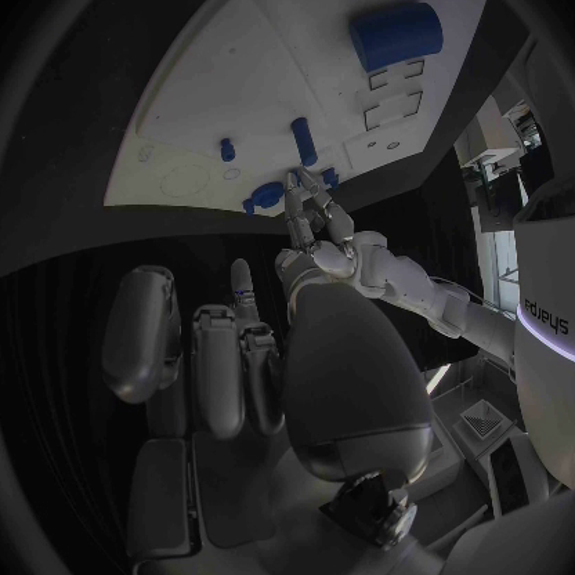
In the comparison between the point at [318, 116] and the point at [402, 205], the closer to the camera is the point at [318, 116].
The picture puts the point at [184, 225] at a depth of 0.324 m.
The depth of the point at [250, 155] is 0.192 m.
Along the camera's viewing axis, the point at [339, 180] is 0.370 m out.
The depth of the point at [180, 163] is 0.167 m.
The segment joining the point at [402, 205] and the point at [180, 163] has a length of 1.308 m.
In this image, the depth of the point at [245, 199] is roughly 0.323 m.
